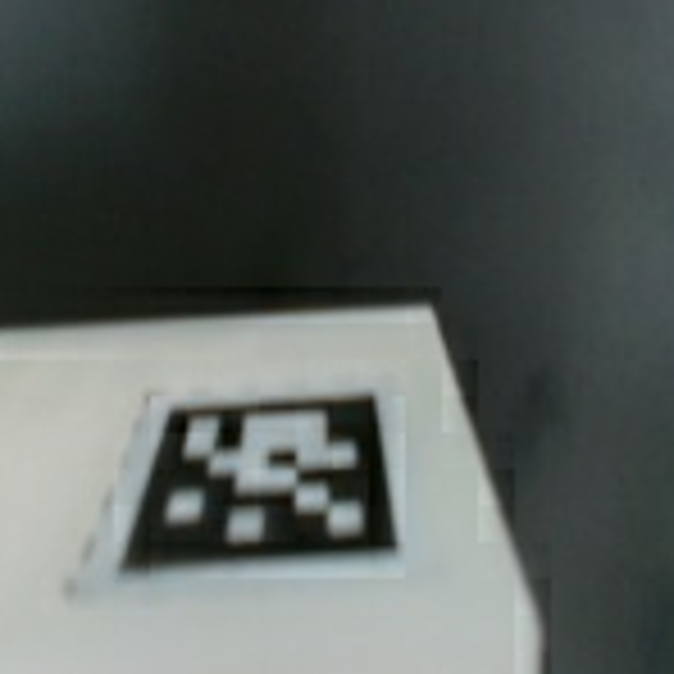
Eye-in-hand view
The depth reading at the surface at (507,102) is 10.6 cm.
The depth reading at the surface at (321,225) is 10.6 cm.
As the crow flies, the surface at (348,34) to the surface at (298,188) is 1.4 cm.
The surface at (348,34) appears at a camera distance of 10.3 cm.
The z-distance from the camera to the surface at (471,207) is 10.8 cm.
